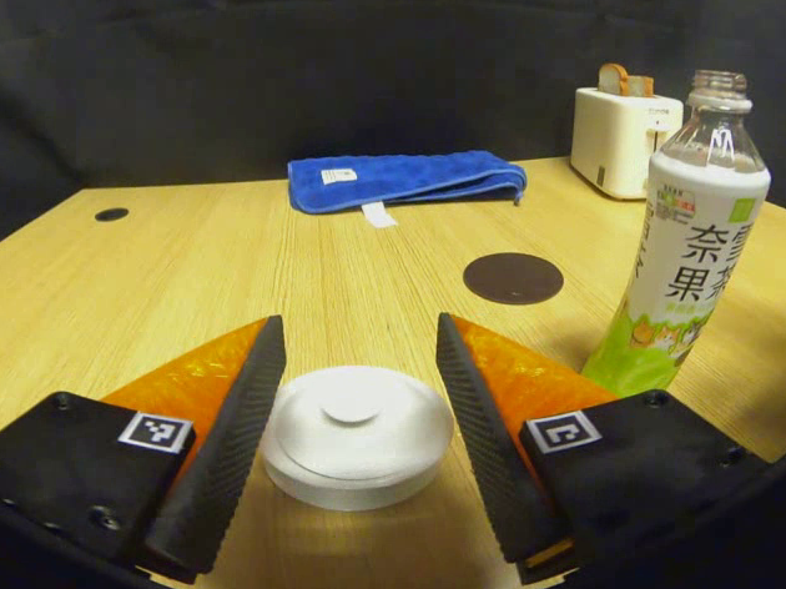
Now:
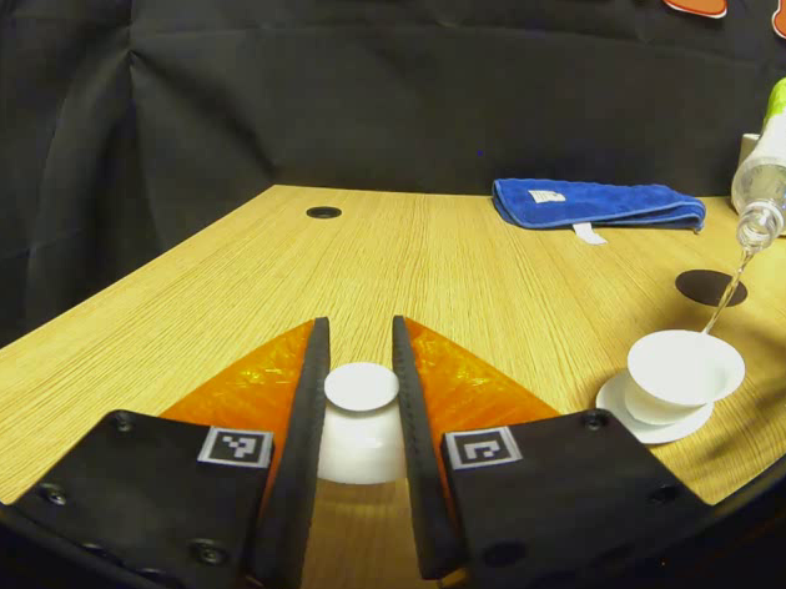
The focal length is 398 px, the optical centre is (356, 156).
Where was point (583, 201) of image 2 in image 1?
[376, 178]
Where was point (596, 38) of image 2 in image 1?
[384, 0]
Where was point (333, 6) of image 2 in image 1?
[113, 2]
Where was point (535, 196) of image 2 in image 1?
[325, 177]
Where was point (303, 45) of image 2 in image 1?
[84, 45]
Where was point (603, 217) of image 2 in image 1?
[397, 195]
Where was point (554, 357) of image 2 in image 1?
hidden
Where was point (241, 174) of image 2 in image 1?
[48, 182]
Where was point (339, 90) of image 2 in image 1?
[120, 87]
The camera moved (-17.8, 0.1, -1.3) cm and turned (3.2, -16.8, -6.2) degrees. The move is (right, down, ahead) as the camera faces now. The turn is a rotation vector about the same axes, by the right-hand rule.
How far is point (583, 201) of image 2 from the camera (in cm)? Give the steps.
Same point in image 1: (376, 178)
Lens distortion: too large to triangulate
Depth ≈ 58.7 cm
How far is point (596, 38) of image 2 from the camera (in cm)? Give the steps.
Same point in image 1: (384, 0)
Lens distortion: too large to triangulate
Depth ≈ 56.7 cm
